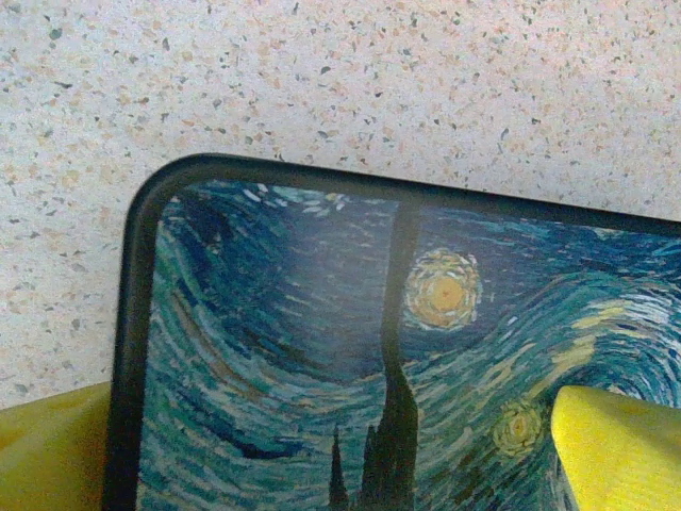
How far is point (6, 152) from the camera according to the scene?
5.22 inches

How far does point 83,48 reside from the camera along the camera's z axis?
5.44 inches

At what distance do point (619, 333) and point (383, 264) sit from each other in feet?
0.202

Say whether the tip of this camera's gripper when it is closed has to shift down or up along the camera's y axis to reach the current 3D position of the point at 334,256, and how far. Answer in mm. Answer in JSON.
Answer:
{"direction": "up", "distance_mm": 34}

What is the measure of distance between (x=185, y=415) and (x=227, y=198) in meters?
0.040

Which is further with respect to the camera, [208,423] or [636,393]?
[636,393]

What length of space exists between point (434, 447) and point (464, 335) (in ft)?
0.077

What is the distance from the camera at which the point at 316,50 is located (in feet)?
0.530

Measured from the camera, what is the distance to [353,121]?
6.56 inches

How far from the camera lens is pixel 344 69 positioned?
165mm

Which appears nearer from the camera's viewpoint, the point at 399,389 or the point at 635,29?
the point at 399,389

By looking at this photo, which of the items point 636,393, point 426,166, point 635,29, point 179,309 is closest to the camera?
point 179,309

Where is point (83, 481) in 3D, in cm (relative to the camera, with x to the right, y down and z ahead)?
(-4.7, 4.1, 7.4)

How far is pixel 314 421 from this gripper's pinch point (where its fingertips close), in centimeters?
1.7

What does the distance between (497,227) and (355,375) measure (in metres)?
0.042

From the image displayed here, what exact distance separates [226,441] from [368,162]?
12.3cm

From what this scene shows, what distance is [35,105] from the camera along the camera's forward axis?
135 millimetres

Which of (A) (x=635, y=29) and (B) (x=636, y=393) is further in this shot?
(A) (x=635, y=29)

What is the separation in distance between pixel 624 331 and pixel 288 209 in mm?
83

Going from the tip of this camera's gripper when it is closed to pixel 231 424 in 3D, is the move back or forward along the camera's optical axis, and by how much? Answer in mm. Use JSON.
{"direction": "back", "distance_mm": 18}

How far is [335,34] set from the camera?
0.164 m

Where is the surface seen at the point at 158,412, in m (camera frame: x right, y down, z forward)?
(-0.032, 0.028, 0.073)

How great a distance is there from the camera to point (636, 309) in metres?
0.097

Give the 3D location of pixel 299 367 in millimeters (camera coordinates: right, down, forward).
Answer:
(-8, 21, 78)

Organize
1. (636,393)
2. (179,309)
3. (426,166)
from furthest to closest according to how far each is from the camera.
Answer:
1. (426,166)
2. (636,393)
3. (179,309)

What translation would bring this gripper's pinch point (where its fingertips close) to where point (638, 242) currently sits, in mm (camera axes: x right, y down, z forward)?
(70, -37, 5)

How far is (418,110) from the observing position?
17.5cm
